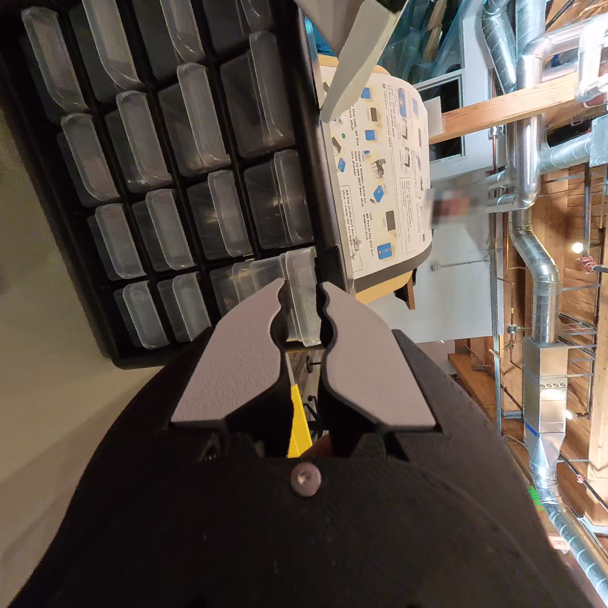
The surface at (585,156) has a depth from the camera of 1.98 m.
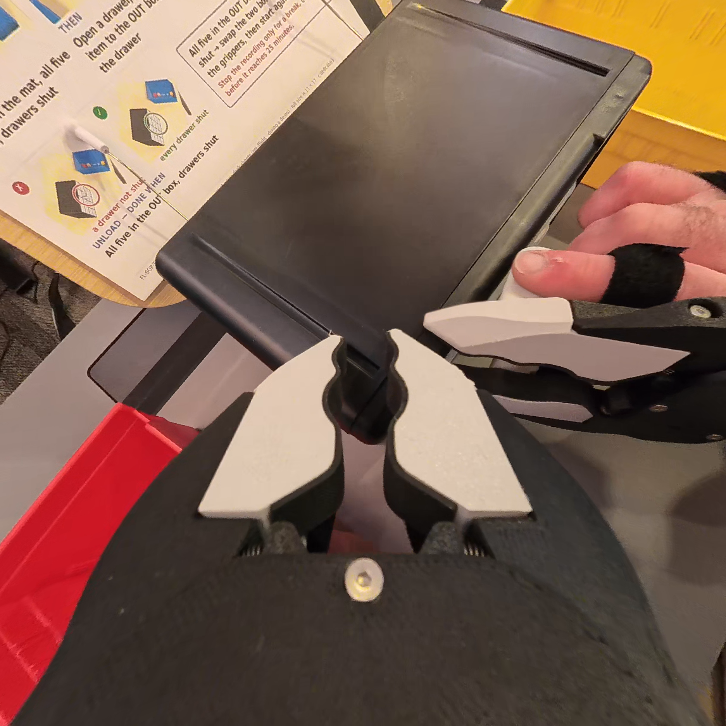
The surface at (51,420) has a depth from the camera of 0.39 m.
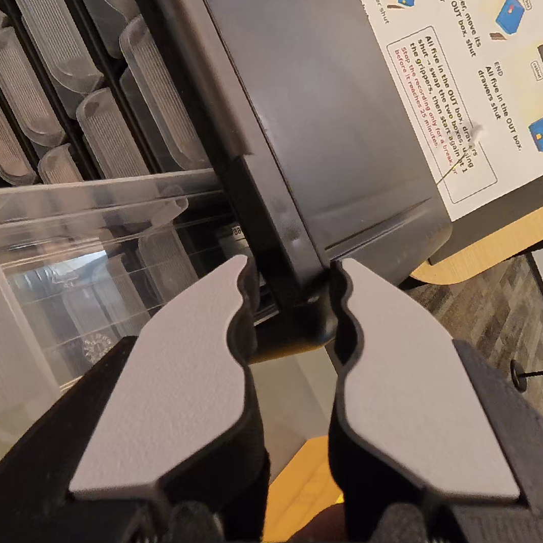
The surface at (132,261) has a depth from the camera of 0.17 m.
